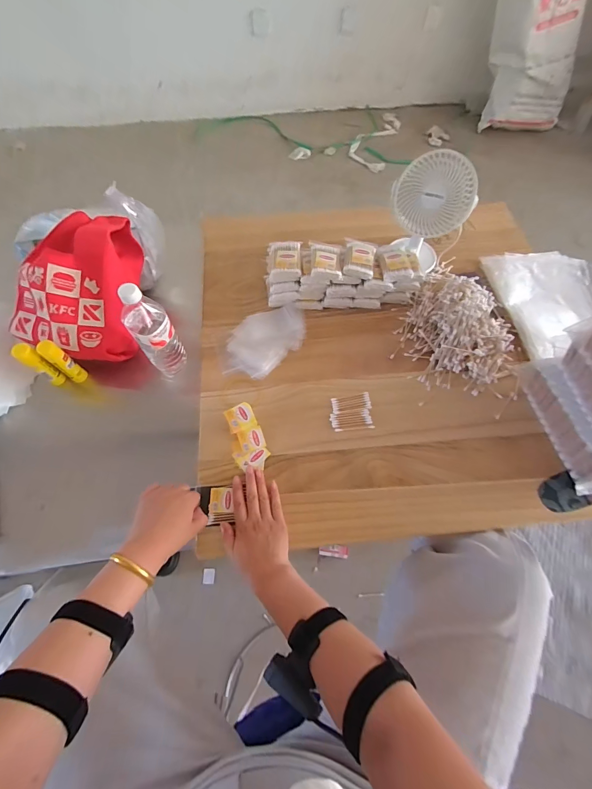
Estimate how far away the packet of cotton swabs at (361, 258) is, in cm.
65.3
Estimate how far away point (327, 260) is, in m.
0.64
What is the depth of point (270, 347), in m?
0.67
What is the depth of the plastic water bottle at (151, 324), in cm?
60.9
